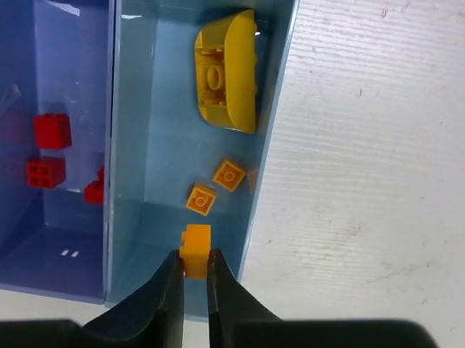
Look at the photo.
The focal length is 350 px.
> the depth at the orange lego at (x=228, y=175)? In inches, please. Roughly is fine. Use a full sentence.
The orange lego at (x=228, y=175) has a depth from the camera of 9 inches.
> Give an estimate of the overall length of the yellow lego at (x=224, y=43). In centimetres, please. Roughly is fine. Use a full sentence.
The real-world length of the yellow lego at (x=224, y=43) comes to approximately 6 centimetres.
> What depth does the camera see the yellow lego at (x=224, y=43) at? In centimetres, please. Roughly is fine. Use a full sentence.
The depth of the yellow lego at (x=224, y=43) is 17 centimetres.
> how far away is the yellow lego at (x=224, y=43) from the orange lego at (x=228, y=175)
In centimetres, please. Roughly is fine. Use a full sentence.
A string stretched from the orange lego at (x=228, y=175) to the yellow lego at (x=224, y=43) would measure 8 centimetres.
